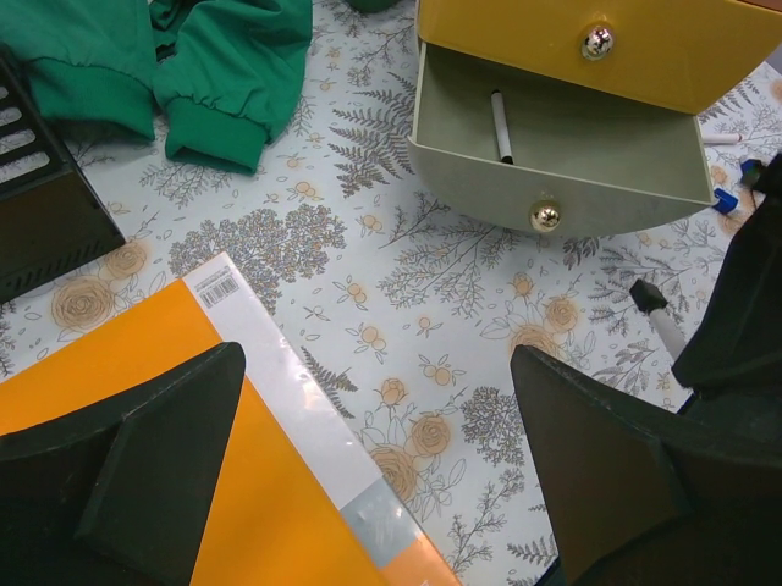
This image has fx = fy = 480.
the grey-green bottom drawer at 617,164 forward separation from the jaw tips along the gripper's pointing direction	25 centimeters.
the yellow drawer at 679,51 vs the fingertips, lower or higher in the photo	Higher.
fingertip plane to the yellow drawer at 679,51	24 centimeters.
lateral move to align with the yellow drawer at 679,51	19 centimeters right.
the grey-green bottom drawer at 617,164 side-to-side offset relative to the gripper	19 centimeters right.
